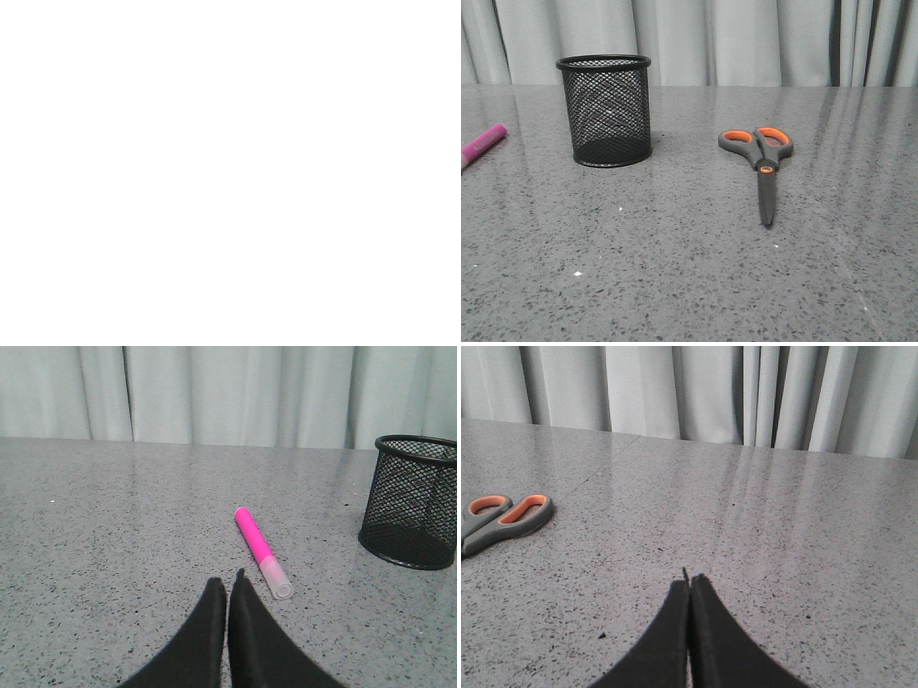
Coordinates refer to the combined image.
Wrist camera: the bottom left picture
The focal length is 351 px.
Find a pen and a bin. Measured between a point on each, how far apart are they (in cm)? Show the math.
Pen: at (262, 550), depth ≈ 28.9 cm
Bin: at (412, 500), depth ≈ 28.6 cm
Gap in the image plane ≈ 12.7 cm
Depth gap = 28.9 - 28.6 = 0.3 cm
Total distance = √(gap in the image plane² + depth gap²) = √(12.7² + 0.3²) = 12.7 cm
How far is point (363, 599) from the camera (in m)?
0.259
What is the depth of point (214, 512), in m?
0.382
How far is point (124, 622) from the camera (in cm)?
22.4
